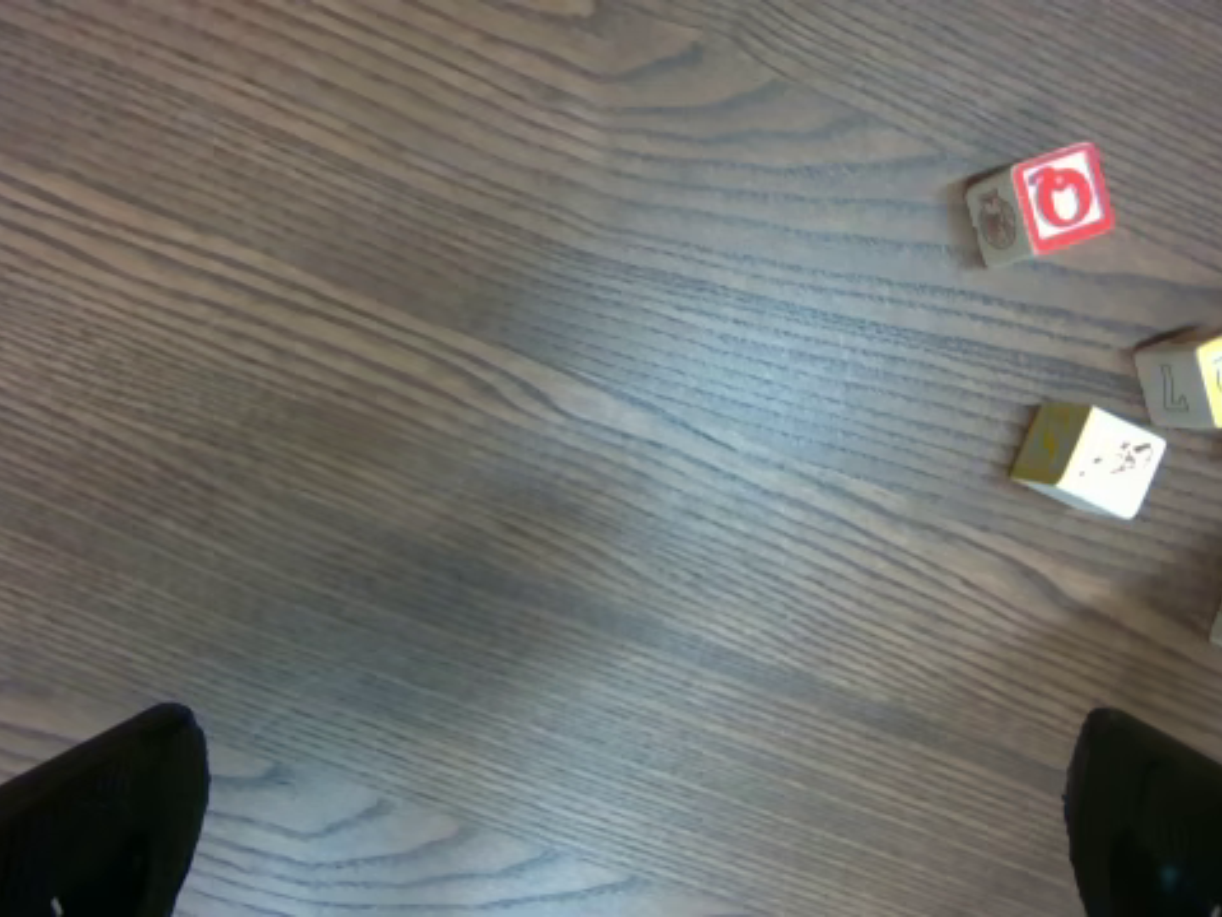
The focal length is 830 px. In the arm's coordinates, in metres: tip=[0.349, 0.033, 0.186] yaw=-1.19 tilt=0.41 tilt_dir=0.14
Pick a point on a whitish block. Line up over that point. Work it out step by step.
Whitish block: pixel (1088, 457)
Where the gripper would land: (560, 527)
Error right in the image ≈ 0.173 m
Error up in the image ≈ 0.028 m
Image right, in the arm's axes = (cos(yaw), sin(yaw)) = (cos(-1.19), sin(-1.19)) = (0.372, -0.928)
Image up, in the arm's axes = (-sin(yaw), cos(yaw)) = (0.928, 0.372)
Move = error right * image right + error up * image up = 0.173 * (0.372, -0.928) + 0.028 * (0.928, 0.372) = (0.090, -0.150) m
Goal = tip + move = (0.349, 0.033) + (0.090, -0.150) = (0.439, -0.117) m
Distance to move = sqrt(0.090^2 + (-0.150)^2) = 0.175 m
Already lined up (within 0.02 m)? 0.175 >= 0.02, so no
